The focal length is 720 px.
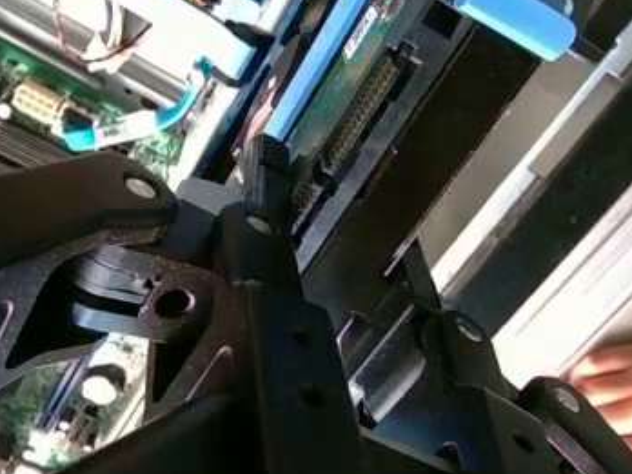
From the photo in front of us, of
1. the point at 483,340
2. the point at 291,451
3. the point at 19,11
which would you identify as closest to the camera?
the point at 291,451

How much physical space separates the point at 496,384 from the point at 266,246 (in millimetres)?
43

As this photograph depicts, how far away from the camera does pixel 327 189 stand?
141 mm

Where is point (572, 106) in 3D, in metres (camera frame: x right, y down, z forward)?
(0.067, -0.034, 0.193)

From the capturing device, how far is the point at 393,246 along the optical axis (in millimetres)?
143

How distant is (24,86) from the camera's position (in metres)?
0.322

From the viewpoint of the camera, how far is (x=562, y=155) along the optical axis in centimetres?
19.7

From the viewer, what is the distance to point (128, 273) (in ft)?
0.347

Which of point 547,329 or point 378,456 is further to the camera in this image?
point 547,329

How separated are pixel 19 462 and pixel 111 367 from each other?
99 millimetres

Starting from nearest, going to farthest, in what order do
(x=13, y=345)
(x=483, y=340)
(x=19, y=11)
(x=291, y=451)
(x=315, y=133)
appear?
1. (x=291, y=451)
2. (x=13, y=345)
3. (x=483, y=340)
4. (x=315, y=133)
5. (x=19, y=11)

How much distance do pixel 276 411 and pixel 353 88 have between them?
0.081 meters

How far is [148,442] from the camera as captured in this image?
7.4 centimetres

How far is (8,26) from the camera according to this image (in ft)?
1.070

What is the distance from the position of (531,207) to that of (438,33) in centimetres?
8.2

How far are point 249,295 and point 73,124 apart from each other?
0.875ft

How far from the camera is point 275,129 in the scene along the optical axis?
171mm

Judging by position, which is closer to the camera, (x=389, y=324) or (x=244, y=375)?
(x=244, y=375)

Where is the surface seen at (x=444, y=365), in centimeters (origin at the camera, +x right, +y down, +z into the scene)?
(2.1, 2.1, 11.7)

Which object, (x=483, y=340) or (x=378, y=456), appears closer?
(x=378, y=456)

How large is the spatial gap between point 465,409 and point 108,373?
343mm

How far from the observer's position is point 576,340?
439 millimetres

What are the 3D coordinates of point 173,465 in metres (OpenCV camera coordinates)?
(-0.015, 0.024, 0.073)
